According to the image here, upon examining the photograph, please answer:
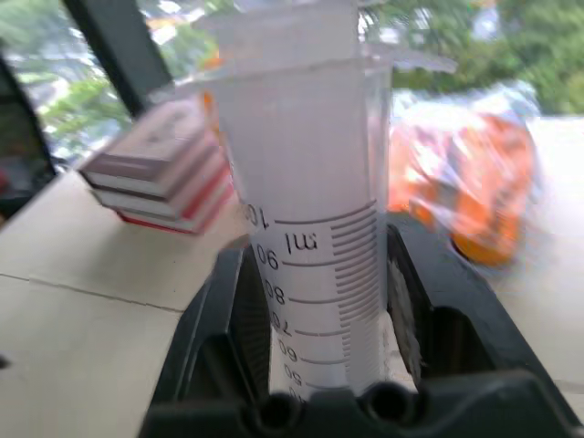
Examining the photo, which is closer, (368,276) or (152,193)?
(368,276)

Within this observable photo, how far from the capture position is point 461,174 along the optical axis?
33.8 centimetres

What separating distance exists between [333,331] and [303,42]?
2.55 inches

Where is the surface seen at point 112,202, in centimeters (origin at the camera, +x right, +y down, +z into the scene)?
(-22.9, -2.1, 46.9)

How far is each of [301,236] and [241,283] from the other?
1.6 centimetres

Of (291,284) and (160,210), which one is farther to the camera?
(160,210)

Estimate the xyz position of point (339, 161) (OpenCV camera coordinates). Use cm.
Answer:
(1.0, -1.1, 7.0)

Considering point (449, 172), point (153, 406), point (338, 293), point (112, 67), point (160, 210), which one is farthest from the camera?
point (112, 67)

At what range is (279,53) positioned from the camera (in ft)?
0.217

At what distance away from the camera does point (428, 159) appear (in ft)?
1.132

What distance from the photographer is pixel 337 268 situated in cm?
7.9

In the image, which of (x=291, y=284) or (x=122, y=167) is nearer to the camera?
(x=291, y=284)

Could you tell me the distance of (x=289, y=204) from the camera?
73 millimetres

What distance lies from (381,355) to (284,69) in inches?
3.24

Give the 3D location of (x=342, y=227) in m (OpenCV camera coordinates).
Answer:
(0.012, 0.002, 0.075)

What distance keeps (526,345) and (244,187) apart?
6.3 cm

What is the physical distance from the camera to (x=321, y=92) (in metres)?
0.065

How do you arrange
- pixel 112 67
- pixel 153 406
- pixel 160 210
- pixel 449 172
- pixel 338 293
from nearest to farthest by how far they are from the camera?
pixel 153 406 < pixel 338 293 < pixel 449 172 < pixel 160 210 < pixel 112 67

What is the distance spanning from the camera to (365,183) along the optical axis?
0.074 metres

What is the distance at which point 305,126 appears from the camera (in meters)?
0.067

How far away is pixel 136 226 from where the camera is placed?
0.488m

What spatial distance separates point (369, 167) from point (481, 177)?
323mm

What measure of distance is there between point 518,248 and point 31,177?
1.034 m
